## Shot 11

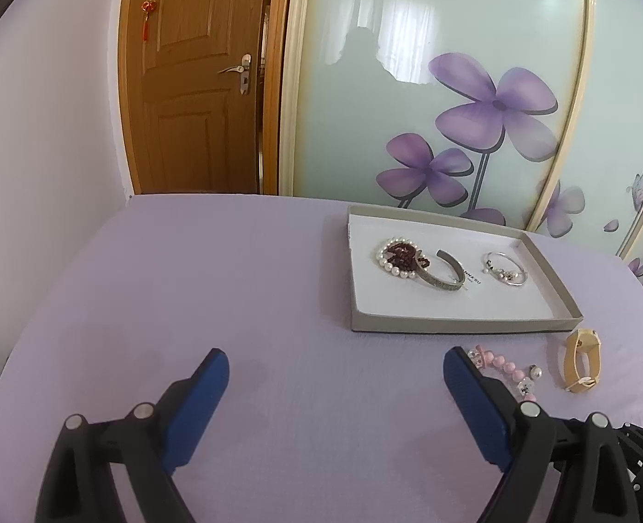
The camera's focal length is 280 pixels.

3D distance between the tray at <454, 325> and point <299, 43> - 66.3 centimetres
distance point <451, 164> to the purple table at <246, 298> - 68.5 centimetres
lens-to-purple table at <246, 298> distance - 27.1 centimetres
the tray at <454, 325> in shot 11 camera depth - 23.5 centimetres
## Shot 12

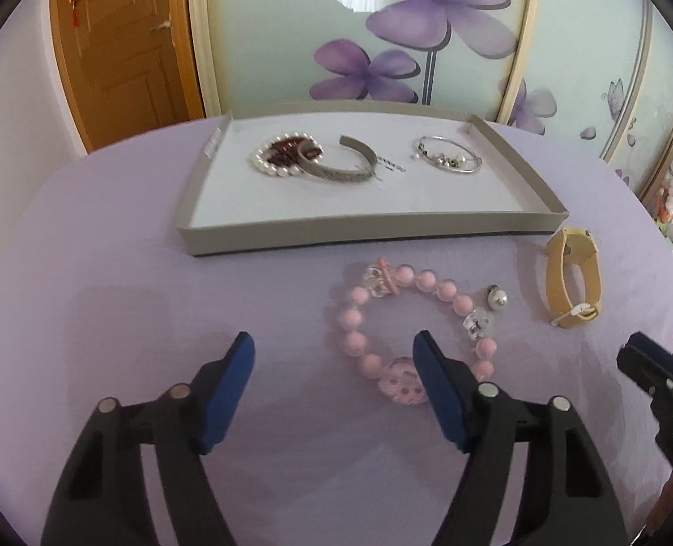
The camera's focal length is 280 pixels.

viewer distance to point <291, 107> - 25.9 centimetres
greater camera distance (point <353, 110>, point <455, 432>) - point <353, 110>
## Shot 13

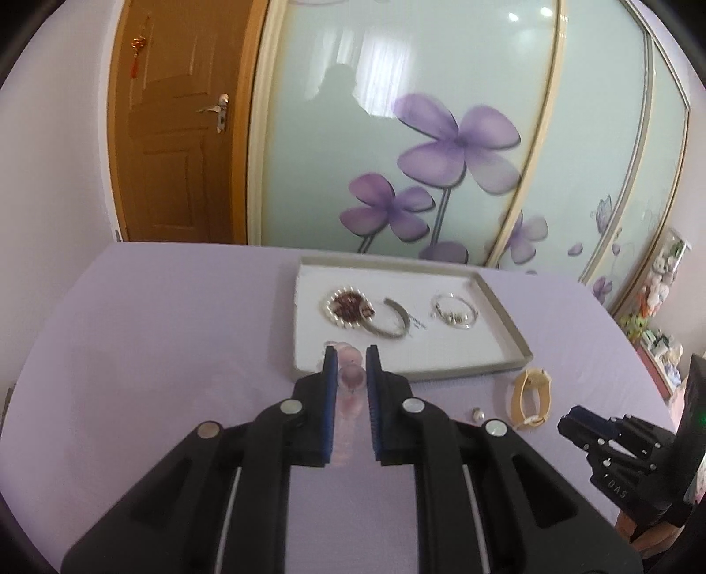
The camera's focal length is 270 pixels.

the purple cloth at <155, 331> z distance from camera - 25.6 centimetres
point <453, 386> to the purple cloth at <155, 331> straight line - 35.1 centimetres
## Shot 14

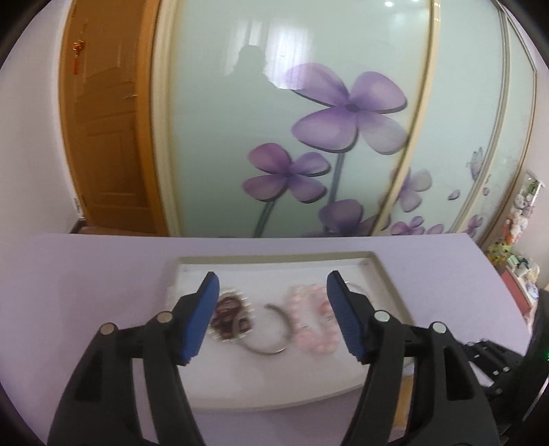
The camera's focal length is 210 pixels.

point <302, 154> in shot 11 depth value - 72.0 centimetres
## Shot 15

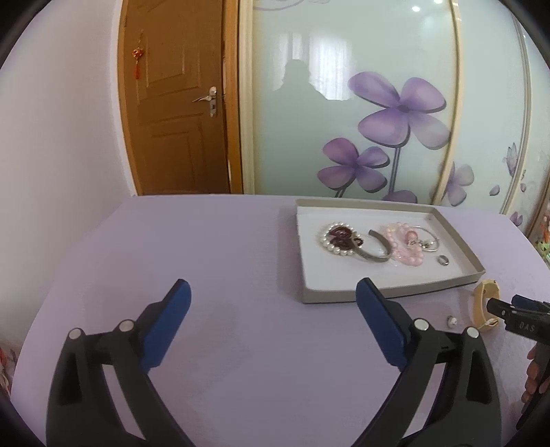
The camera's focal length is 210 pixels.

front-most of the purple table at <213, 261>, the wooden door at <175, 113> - the purple table
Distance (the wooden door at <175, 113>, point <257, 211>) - 112.9 centimetres
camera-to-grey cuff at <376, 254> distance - 27.7 centimetres
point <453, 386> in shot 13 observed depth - 27.3 centimetres
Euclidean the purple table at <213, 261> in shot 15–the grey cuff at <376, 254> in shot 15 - 22.9 centimetres
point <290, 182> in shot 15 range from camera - 76.0 centimetres
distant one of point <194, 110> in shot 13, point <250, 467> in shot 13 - point <194, 110> in shot 13
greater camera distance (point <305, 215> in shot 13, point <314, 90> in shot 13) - point <305, 215> in shot 13
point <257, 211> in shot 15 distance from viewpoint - 37.2 centimetres
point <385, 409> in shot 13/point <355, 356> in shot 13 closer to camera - point <385, 409> in shot 13
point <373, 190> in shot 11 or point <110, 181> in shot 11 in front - point <373, 190> in shot 11
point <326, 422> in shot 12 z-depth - 11.2 centimetres
